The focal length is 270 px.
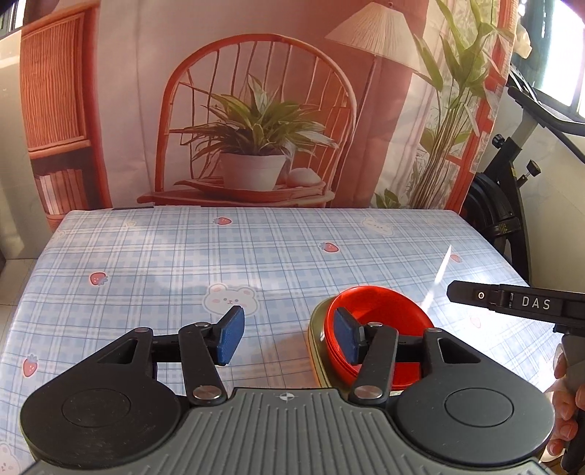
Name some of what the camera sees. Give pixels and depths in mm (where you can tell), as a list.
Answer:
- red bowl [384, 314]: 274 mm
- olive-green plate [315, 336]
- exercise bike [512, 190]: 679 mm
- blue checked tablecloth [219, 256]: 389 mm

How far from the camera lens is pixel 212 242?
0.41 metres

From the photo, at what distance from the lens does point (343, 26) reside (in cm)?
39.5

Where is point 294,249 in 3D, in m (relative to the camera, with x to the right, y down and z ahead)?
(0.011, 0.004, 0.427)

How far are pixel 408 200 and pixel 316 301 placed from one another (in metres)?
0.55

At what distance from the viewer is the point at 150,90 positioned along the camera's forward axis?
1.307 feet

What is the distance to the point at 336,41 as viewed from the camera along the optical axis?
417mm

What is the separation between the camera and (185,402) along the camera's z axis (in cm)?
5.7

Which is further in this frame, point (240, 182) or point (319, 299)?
point (240, 182)

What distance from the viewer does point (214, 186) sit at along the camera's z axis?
570mm

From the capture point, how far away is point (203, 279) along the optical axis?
35.0 cm

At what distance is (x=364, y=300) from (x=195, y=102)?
17.57 inches

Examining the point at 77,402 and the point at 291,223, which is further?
the point at 291,223

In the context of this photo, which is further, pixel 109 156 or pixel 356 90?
pixel 356 90

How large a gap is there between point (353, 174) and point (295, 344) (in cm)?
49.1

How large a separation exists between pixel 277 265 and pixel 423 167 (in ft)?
1.79

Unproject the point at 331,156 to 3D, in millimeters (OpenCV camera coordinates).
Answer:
(102, -209, 603)

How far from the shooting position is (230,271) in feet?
1.21
